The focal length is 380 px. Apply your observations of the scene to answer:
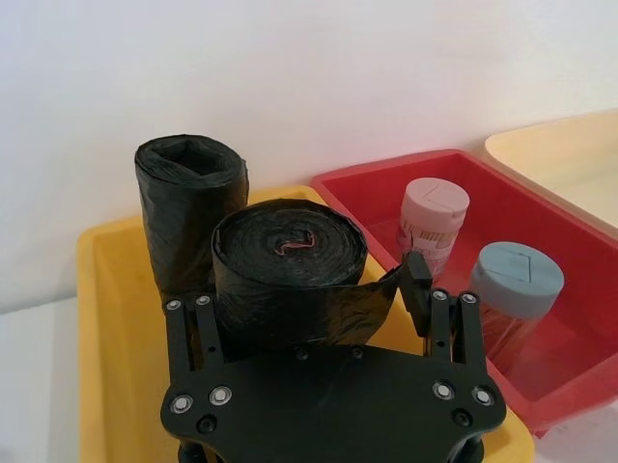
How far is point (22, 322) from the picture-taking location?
281mm

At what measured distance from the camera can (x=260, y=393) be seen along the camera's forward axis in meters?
0.105

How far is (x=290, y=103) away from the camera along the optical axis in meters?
0.296

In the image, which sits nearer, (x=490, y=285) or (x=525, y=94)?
(x=490, y=285)

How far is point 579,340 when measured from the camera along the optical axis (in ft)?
0.993

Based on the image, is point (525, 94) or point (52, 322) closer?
point (52, 322)

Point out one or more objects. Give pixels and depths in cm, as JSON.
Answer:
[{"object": "garbage bag", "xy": [290, 260], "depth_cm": 12.8}]

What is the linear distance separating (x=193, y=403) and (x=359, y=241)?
0.075 metres

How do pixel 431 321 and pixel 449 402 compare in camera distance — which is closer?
pixel 449 402

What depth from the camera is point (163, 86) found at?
0.246 metres

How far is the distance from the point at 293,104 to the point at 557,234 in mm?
250

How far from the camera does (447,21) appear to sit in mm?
326

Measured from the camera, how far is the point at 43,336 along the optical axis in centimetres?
27.5

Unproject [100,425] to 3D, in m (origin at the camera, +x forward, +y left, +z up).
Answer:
(0.169, 0.093, -0.087)

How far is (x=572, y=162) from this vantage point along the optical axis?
0.530m

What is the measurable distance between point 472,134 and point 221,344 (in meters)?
0.390

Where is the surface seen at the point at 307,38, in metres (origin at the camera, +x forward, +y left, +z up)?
(0.276, 0.000, 0.142)

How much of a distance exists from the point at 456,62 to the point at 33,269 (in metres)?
0.396
